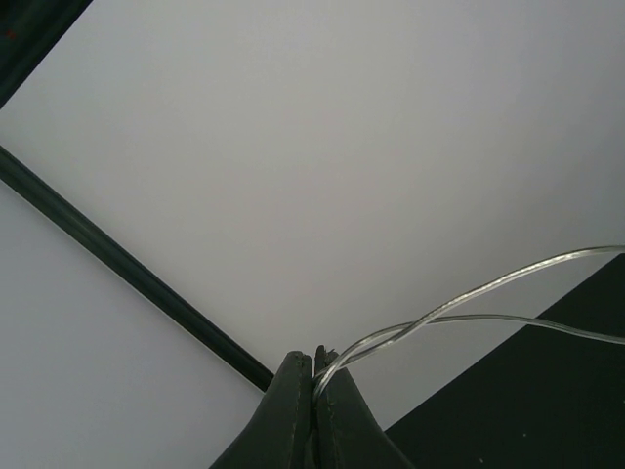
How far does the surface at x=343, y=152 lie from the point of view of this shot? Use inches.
25.2
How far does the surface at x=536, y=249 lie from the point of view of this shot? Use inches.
28.9
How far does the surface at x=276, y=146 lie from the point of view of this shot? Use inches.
24.7
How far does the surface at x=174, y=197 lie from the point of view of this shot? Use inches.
25.3
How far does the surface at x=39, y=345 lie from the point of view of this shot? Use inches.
17.7
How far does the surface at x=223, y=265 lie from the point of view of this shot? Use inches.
27.2
